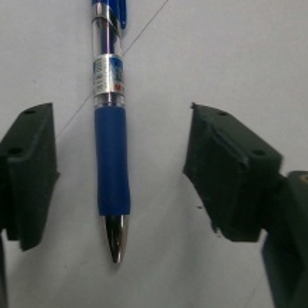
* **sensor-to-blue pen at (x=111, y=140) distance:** 0.108 meters
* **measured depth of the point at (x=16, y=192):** 0.071 meters
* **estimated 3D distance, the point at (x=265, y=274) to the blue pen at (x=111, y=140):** 0.075 meters
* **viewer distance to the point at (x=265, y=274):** 0.119 meters
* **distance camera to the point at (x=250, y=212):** 0.084 meters
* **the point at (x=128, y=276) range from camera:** 0.109 meters
